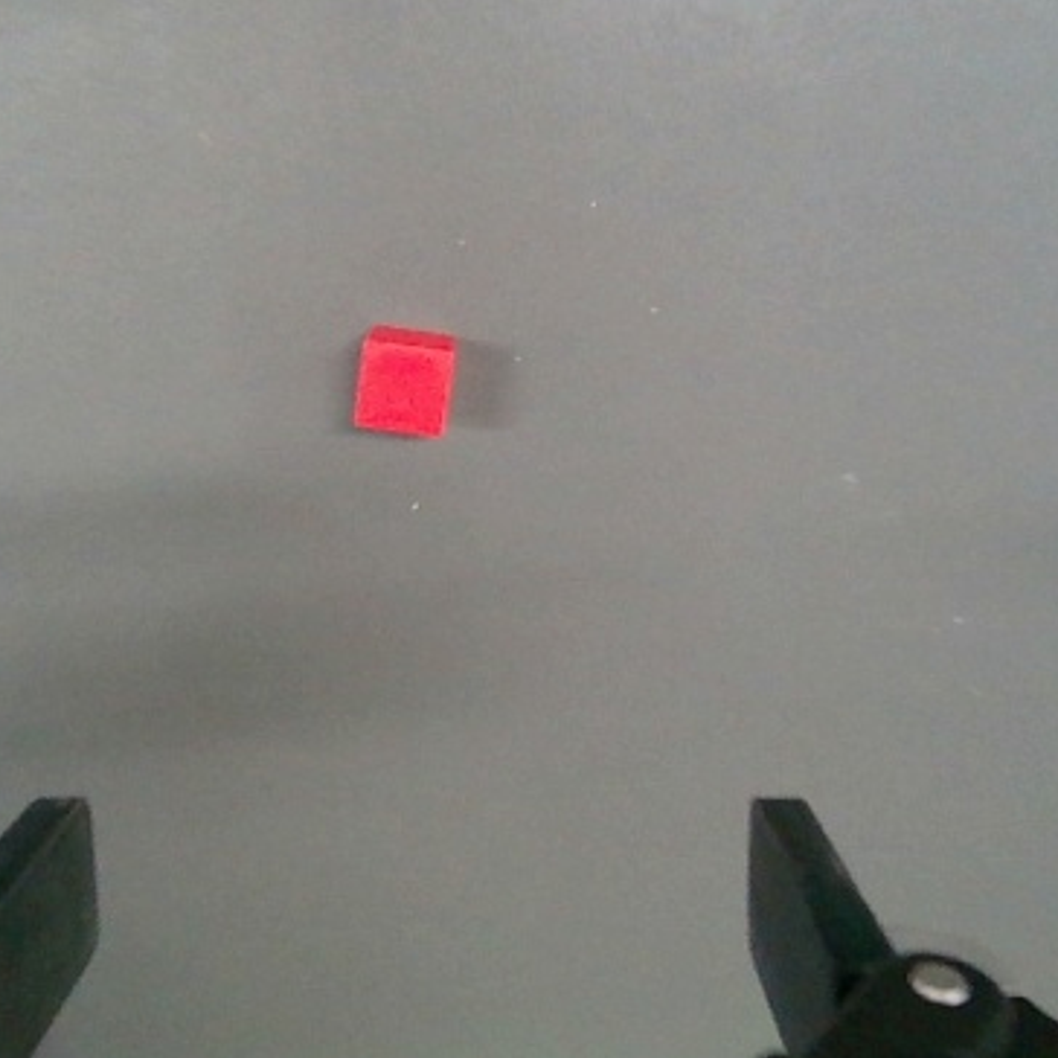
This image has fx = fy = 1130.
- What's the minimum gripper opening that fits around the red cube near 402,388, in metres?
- Somewhere near 0.038 metres.
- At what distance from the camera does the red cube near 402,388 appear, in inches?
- Approximately 17.6 inches.
